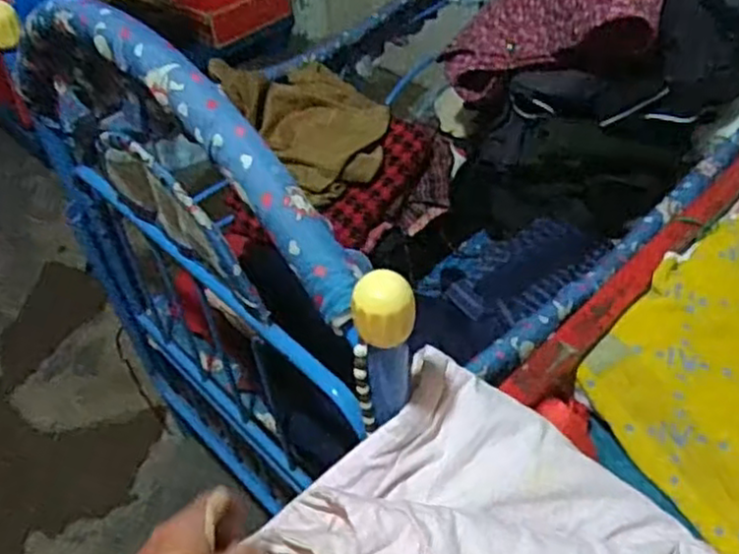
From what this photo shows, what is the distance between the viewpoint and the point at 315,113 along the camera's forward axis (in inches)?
44.62

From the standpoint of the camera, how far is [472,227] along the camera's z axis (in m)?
1.30

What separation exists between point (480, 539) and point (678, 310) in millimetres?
339

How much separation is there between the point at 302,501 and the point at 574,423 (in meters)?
0.27

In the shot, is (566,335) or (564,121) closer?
(566,335)

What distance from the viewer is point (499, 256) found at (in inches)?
45.78

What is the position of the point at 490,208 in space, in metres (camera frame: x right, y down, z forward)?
(0.215, -0.122, 1.277)

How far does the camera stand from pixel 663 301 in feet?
2.38

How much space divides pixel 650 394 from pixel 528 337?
0.430ft

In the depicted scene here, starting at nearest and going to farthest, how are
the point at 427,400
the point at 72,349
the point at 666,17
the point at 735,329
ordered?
the point at 427,400 < the point at 735,329 < the point at 666,17 < the point at 72,349

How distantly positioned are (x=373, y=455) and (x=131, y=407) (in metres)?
1.13

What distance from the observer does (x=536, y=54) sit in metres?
1.04

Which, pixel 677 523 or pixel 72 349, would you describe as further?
pixel 72 349

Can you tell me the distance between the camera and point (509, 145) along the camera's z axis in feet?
3.91

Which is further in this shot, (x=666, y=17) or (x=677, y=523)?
(x=666, y=17)

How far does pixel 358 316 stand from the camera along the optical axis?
50.5 cm

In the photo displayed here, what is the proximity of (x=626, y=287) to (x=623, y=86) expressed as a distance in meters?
0.41

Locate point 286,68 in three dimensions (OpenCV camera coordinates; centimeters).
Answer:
(-13.6, -34.3, 119.1)

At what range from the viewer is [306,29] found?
97.40 inches

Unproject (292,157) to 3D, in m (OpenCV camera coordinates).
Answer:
(-0.115, -0.180, 1.093)

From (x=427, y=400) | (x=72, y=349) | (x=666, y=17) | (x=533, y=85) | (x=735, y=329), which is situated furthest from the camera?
(x=72, y=349)

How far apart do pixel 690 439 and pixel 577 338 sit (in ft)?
0.44

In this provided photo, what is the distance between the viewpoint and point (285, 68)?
1.19m
